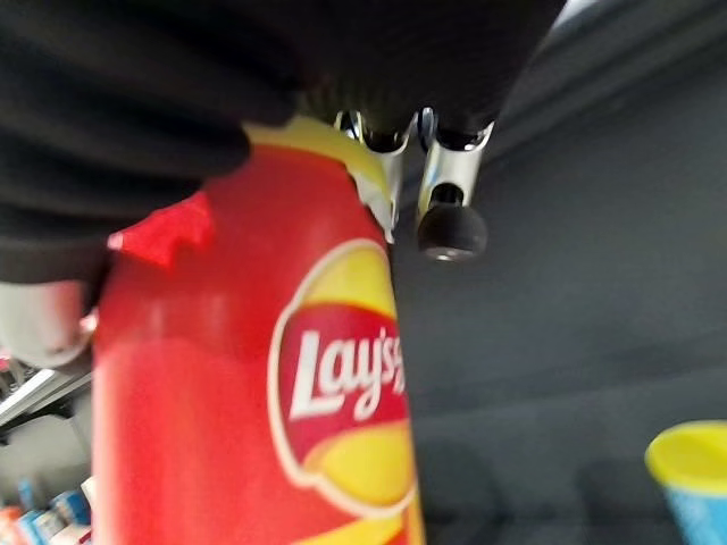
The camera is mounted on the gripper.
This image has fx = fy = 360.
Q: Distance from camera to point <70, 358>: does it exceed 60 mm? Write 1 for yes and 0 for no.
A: 1
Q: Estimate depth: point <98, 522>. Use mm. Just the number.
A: 67
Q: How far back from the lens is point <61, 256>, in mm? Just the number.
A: 61
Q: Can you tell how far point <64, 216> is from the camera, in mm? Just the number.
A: 54
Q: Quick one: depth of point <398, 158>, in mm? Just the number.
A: 123
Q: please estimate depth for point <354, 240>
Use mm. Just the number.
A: 76
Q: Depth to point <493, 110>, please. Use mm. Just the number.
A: 83
